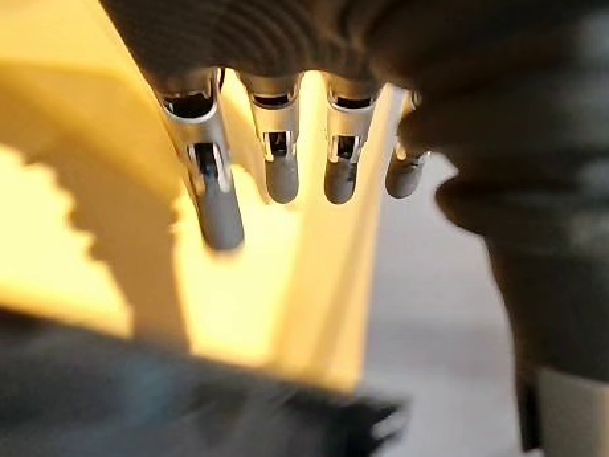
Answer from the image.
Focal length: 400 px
Straight-line distance, the surface at (164, 247) to the surface at (381, 8): 3.8 inches.
Measured from the camera, the surface at (355, 109) is 5.0 inches away.
The surface at (28, 196) and the surface at (355, 109) sit about 3.6 inches from each other.
The range from the camera to the surface at (164, 247) is 5.0 inches.
The depth gap between the surface at (585, 24) and the farther surface at (28, 196) is 2.1 inches.
